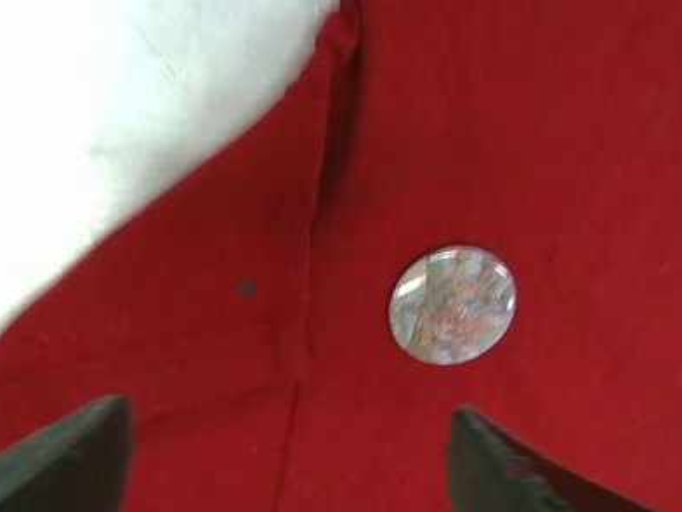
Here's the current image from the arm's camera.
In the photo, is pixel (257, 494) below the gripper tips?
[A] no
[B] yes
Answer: B
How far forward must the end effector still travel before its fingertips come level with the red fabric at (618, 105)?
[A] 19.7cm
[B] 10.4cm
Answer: B
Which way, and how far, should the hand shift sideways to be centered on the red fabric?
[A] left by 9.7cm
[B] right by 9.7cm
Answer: B
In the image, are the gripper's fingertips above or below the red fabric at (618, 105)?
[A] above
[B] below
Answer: B
